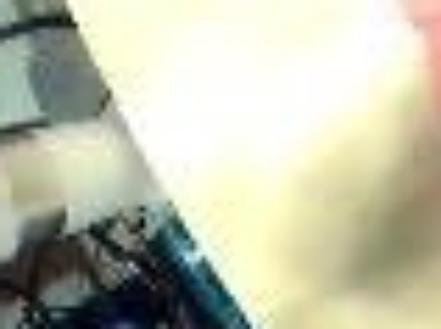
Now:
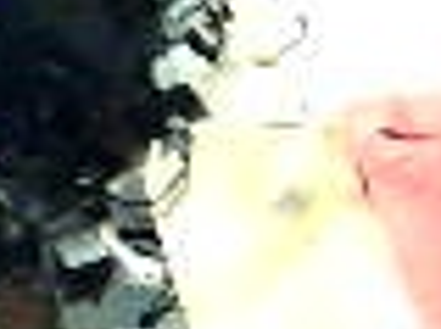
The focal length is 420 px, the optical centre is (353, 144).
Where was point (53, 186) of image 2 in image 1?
moved
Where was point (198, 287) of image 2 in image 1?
[116, 54]
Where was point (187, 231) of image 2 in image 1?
out of view
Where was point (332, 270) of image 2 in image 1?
out of view
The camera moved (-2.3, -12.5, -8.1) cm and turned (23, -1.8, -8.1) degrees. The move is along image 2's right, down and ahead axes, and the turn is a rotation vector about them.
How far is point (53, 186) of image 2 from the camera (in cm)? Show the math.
Match in image 1: it moved, so can't triangulate
Depth: about 16.6 cm
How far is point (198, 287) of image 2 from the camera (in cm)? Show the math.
Match in image 1: (116, 54)
Lens distortion: too large to triangulate
Depth: about 43.4 cm
